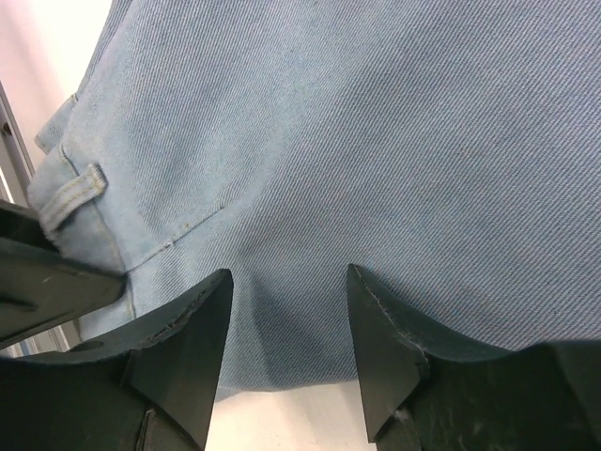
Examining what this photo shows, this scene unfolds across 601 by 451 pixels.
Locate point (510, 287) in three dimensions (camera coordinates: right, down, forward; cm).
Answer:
(6.6, 1.9, 11.7)

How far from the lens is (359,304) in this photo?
116 mm

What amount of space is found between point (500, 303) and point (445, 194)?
0.127 ft

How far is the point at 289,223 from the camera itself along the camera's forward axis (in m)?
0.143

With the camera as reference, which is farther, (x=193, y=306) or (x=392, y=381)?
(x=193, y=306)

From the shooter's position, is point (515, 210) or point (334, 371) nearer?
point (515, 210)

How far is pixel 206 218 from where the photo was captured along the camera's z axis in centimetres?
16.4

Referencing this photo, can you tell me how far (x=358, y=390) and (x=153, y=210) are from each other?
123mm

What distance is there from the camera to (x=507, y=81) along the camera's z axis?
0.111 meters

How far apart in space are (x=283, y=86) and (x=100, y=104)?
98mm

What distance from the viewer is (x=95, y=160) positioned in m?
0.185

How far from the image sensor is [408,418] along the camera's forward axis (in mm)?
66

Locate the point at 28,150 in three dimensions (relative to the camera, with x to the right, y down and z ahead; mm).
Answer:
(-175, -49, 235)

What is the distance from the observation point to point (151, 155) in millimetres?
168

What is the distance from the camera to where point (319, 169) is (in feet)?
0.441

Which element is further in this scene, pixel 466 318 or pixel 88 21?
pixel 88 21

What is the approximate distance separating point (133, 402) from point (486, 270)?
0.348ft

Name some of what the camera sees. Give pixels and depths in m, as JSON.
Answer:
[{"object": "flat denim", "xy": [357, 122], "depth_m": 0.128}]
